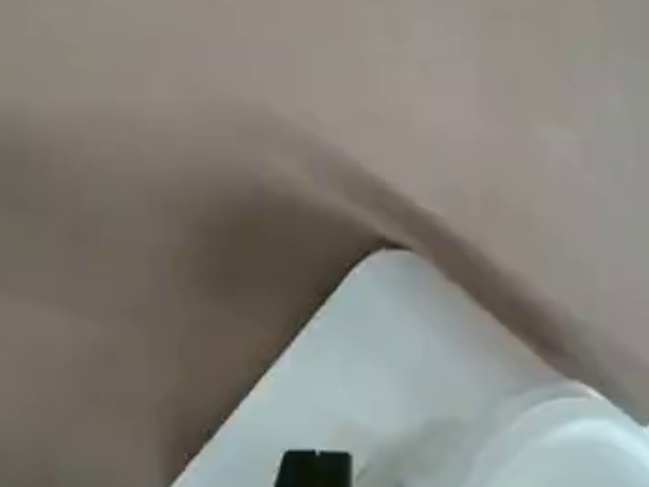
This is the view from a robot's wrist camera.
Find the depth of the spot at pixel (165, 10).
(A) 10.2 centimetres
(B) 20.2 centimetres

B

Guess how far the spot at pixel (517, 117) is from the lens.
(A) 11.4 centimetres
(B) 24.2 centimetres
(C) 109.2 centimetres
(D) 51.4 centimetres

B

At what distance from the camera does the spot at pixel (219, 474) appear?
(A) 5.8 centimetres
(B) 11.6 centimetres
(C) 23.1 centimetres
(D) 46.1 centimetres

C

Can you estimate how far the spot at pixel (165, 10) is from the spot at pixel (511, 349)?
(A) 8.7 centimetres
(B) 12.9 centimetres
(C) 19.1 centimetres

B

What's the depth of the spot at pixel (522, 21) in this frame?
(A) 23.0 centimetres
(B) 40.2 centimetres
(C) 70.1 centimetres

A

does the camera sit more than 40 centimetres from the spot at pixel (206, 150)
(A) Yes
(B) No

B

